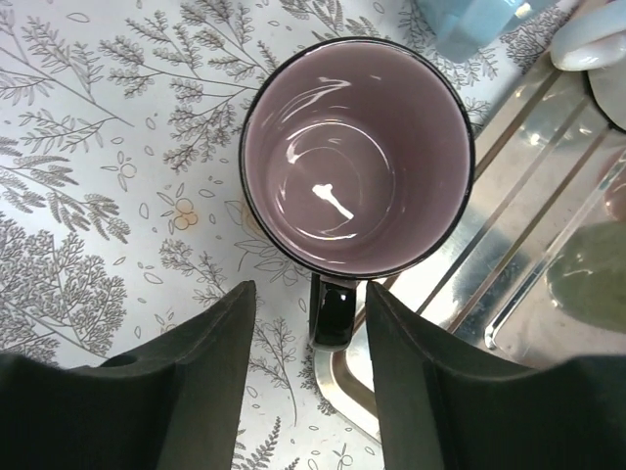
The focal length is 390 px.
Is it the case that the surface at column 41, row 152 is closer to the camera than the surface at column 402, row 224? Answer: no
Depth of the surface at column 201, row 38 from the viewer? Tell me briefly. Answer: Seen from the camera, the surface at column 201, row 38 lies at a depth of 21.7cm.
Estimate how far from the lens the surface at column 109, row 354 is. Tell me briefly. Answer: The estimated depth of the surface at column 109, row 354 from the camera is 21.9cm.
